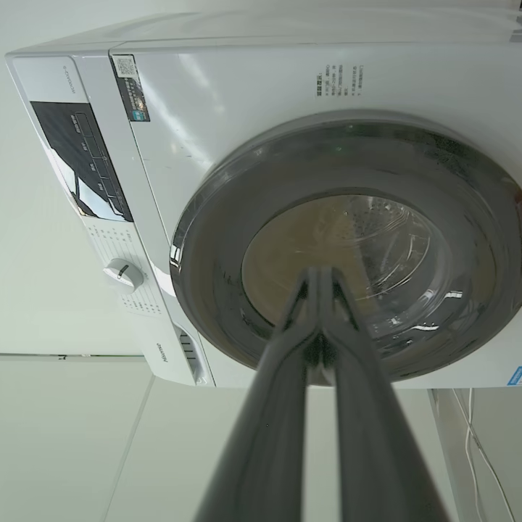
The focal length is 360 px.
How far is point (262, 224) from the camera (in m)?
0.444
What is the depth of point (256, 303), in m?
0.558
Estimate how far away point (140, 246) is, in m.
0.505
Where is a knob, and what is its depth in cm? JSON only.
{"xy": [126, 278], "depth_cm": 52.9}
